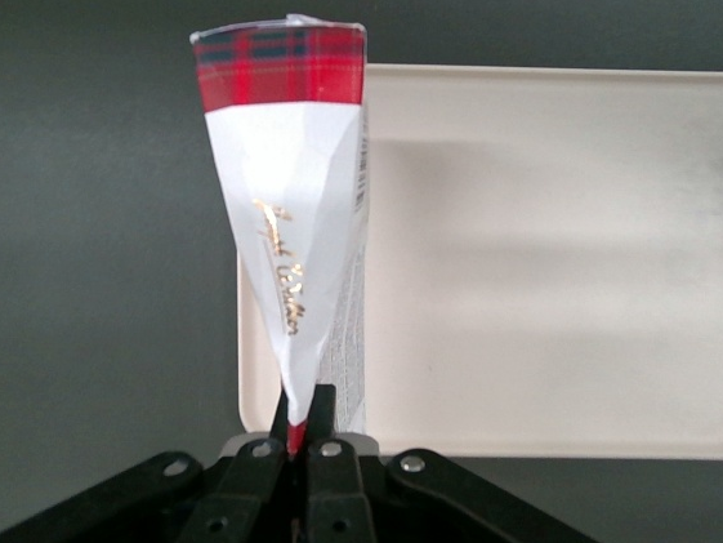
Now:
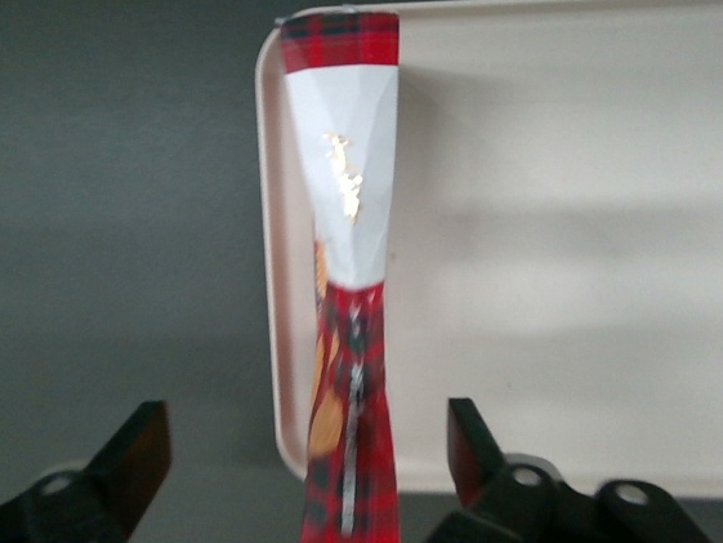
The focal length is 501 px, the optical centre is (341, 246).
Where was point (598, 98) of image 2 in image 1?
[500, 143]
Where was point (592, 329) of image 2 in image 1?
[494, 322]
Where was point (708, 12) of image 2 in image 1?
[578, 85]
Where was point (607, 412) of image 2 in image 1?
[506, 389]
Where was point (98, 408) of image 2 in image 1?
[84, 383]
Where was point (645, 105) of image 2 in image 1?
[534, 150]
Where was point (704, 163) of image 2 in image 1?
[577, 196]
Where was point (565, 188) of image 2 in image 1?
[475, 211]
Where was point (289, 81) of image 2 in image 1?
moved
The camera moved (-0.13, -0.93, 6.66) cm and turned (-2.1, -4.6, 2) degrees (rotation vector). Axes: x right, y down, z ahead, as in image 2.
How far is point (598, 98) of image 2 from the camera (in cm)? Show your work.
In image 1: (500, 143)
Lens distortion: small
Without the rotation = (500, 143) rotated by (2.1, 4.6, -2) degrees = (543, 114)
Parallax in x = 543 - 598 = -55 px
Pixels from centre = 543 - 341 = 202 px
Depth = (focal length * move right - pixels from centre * move ahead) / parallax = (501 * (-0.13) - 202 * 6.66) / (-55) = (-65.13 - 1345.32) / (-55) = -1410.45 / (-55) = 25.6 cm
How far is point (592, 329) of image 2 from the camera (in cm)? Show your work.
In image 1: (494, 322)
Lens distortion: small
Without the rotation = (494, 322) rotated by (2.1, 4.6, -2) degrees = (541, 299)
Parallax in x = 541 - 592 = -51 px
Pixels from centre = 541 - 341 = 200 px
Depth = (focal length * move right - pixels from centre * move ahead) / parallax = (501 * (-0.13) - 200 * 6.66) / (-51) = (-65.13 - 1332) / (-51) = -1397.13 / (-51) = 27.4 cm
